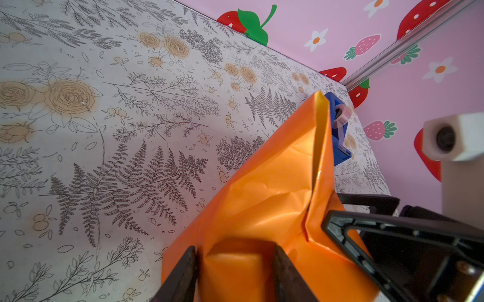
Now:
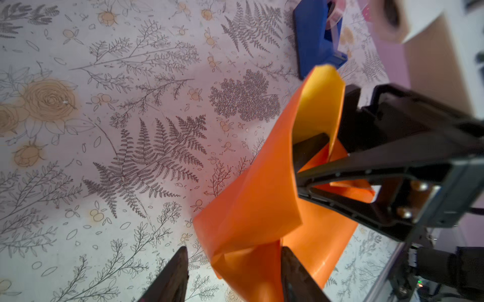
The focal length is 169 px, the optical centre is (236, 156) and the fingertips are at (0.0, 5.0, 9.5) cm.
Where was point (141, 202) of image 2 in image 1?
[100, 225]
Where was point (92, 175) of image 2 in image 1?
[65, 175]
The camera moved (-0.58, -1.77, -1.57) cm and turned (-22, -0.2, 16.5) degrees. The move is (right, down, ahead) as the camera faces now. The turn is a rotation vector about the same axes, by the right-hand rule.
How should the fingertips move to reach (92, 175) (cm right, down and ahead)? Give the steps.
In image 1: (65, 175)
Lens distortion: small
With the camera's turn undone = (65, 175) rotated by (22, 0.2, -16.5) degrees = (73, 158)
Disparity in x = 73 − 92 = -19 px
Pixels from centre = 73 − 236 = -163 px
Depth = (focal length × move right − pixels from centre × move ahead) ÷ disparity = (169 × (-0.58) − (-163) × (-1.57)) ÷ (-19) = (-98.02 − 255.91) ÷ (-19) = -353.93 ÷ (-19) = 18.6 cm
Right of the camera ≈ -15.8 cm
Down from the camera ≈ 1.9 cm
From the fingertips = (right, down, depth) − fingertips = (-15.8, 1.9, 18.6) − (0.0, 5.0, 9.5) = (-15.8, -3.1, 9.1) cm
Is that point where the fingertips would close? no
